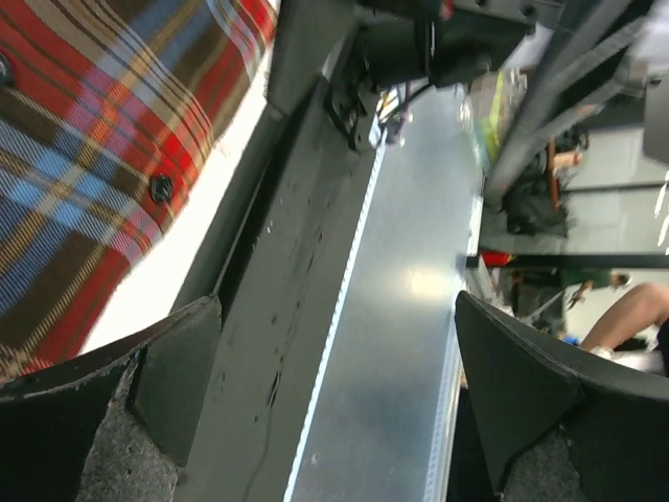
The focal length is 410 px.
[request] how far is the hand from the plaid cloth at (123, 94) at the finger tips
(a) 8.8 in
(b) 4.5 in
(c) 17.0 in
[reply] b
